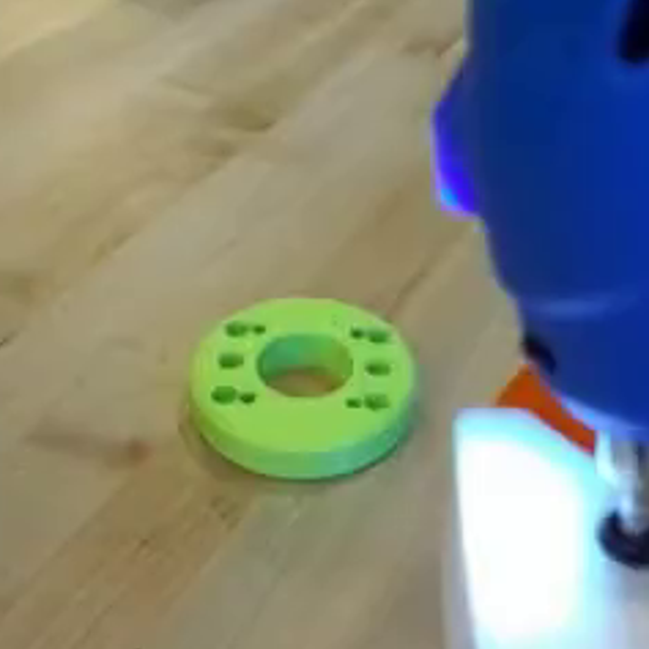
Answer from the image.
Q1. Is the green disc at pixel (305, 379) more than 45 mm in width?
A1. Yes

Q2. How far into the scene is the green disc at pixel (305, 379), counting from the camera? Roughly is fine.
A2. About 409 mm

